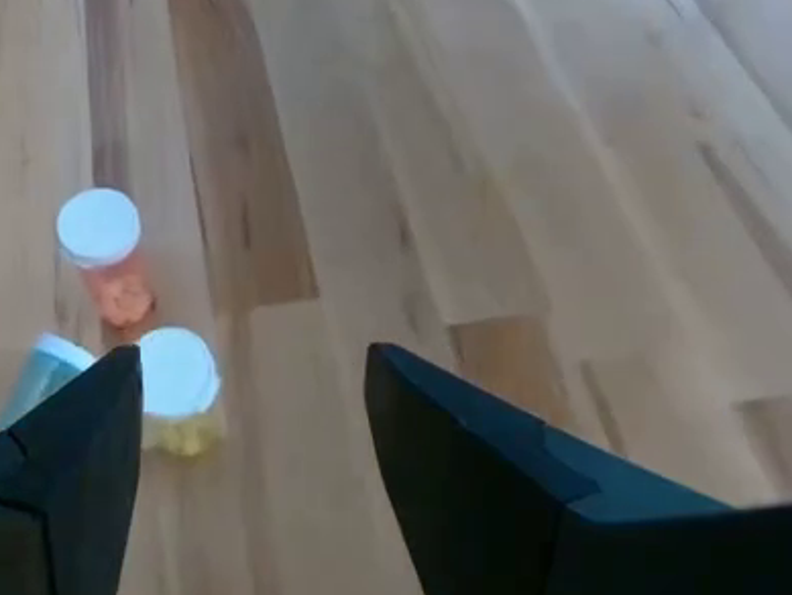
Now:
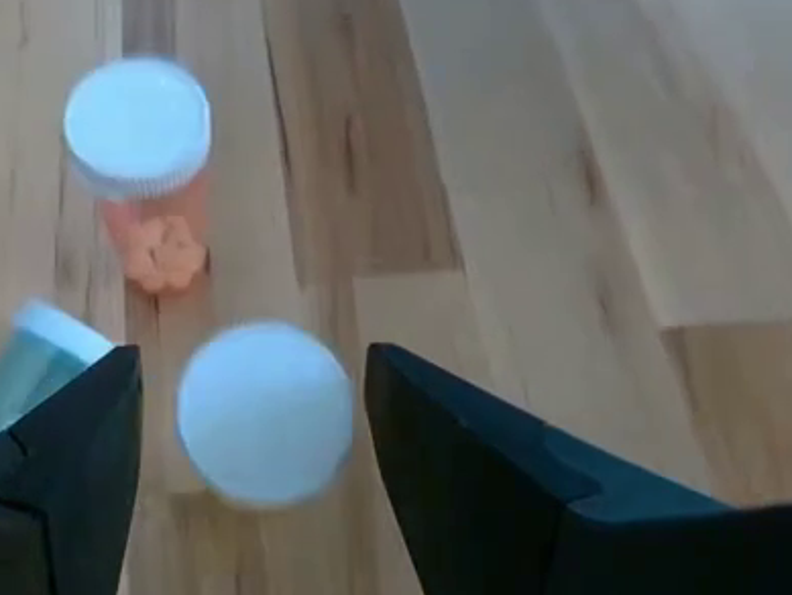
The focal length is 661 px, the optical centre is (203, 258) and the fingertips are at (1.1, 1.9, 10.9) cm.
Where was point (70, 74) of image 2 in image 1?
[57, 185]
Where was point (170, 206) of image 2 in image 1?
[126, 269]
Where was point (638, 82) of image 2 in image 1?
[436, 164]
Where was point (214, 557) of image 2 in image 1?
[164, 490]
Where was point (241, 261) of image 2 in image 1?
[175, 302]
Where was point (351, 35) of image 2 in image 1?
[247, 148]
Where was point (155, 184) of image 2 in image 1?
[111, 259]
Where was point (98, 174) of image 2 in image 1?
[79, 255]
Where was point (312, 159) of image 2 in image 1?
[221, 233]
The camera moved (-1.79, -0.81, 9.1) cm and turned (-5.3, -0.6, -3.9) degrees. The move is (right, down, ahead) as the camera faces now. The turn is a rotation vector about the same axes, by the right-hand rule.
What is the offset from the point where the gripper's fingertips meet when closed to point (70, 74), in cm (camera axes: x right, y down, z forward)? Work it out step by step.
Same point in image 1: (57, 185)
Lens distortion: small
Corrected for the turn = (57, 185) rotated by (5.3, 0.6, 3.9) degrees = (70, 113)
Shift in y = 113 - 74 = 39 px
Pixels from centre = 113 - 258 = -145 px
Depth = (focal length · move down - pixels from centre · move ahead) / shift = (661 · (-0.81) - (-145) · 9.1) / 39 = (-535.41 - (-1319.5)) / 39 = 784.09 / 39 = 20.1 cm
Right of the camera = (x - centre x) · depth / focal length = (70 - 203) · 20.1 / 661 = -4.0 cm
Down from the camera = (y - centre y) · depth / focal length = (74 - 258) · 20.1 / 661 = -5.6 cm
Offset = (right, down, depth) - fingertips = (-4.0, -5.6, 20.1) - (1.1, 1.9, 10.9) = (-5.1, -7.5, 9.2) cm
Between the fingers? no
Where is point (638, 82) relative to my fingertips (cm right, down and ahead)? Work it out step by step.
Same point in image 1: (436, 164)
Lens distortion: small
Corrected for the turn = (436, 164) rotated by (5.3, 0.6, 3.9) degrees = (456, 117)
Shift in x = 456 - 638 = -182 px
Pixels from centre = 456 - 203 = 253 px
Depth = (focal length · move right - pixels from centre · move ahead) / shift = (661 · (-1.79) - 253 · 9.1) / (-182) = (-1183.19 - 2302.3) / (-182) = -3485.49 / (-182) = 19.2 cm
Right of the camera ≈ 12.8 cm
Down from the camera ≈ -5.2 cm
Offset = (right, down, depth) - fingertips = (12.8, -5.2, 19.2) - (1.1, 1.9, 10.9) = (11.7, -7.1, 8.3) cm
Between the fingers? no
